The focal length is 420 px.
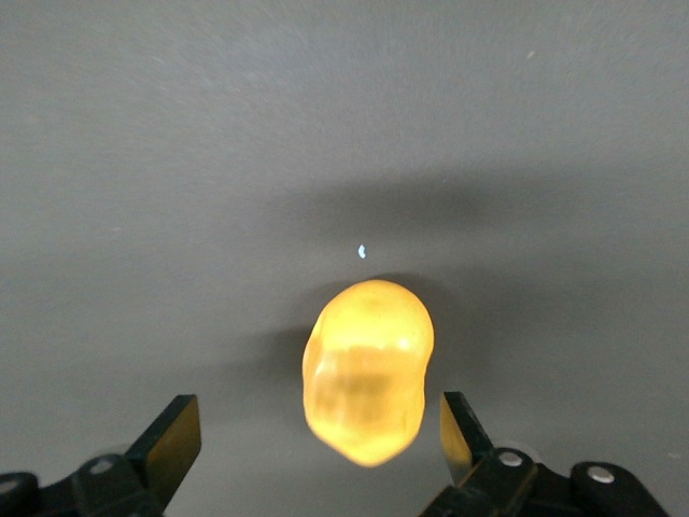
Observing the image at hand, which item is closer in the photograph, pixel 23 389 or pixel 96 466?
pixel 96 466

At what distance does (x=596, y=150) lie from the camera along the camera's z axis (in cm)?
20.6

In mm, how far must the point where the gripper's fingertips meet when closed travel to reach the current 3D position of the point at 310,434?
99

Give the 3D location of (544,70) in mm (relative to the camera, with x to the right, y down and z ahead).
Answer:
(93, -91, 195)

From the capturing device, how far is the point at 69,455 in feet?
0.840

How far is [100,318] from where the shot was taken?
230mm

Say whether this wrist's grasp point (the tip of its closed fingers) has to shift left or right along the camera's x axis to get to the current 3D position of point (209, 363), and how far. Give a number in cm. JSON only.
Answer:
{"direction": "left", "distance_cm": 6.9}

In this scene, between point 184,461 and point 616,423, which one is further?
point 616,423

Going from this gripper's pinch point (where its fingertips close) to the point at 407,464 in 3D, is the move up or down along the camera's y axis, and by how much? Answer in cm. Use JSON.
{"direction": "down", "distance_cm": 6.4}

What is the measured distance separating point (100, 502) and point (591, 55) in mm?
247

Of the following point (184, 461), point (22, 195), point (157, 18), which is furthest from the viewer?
point (22, 195)

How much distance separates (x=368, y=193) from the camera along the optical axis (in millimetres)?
212

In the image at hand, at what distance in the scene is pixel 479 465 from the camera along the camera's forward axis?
10.5 centimetres

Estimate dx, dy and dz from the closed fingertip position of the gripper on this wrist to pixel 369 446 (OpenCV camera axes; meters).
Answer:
(0.021, 0.025, 0.033)

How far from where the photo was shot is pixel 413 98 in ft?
0.653

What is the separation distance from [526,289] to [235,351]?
166 mm

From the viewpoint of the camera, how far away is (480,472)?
10.2 centimetres

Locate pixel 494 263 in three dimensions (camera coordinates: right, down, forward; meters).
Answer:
(0.078, 0.000, 0.223)

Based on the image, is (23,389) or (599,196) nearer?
(599,196)

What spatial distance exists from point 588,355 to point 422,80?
0.179m

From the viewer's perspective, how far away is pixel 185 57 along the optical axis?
19.3 cm

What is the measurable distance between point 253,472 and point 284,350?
8.9 cm

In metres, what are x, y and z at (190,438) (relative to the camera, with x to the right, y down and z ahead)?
(-0.055, 0.061, 0.143)

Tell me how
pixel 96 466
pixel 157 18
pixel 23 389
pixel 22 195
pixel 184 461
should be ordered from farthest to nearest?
pixel 23 389
pixel 22 195
pixel 157 18
pixel 184 461
pixel 96 466

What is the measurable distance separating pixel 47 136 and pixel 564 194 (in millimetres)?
259

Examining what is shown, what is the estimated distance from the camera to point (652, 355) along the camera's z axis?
0.239 meters
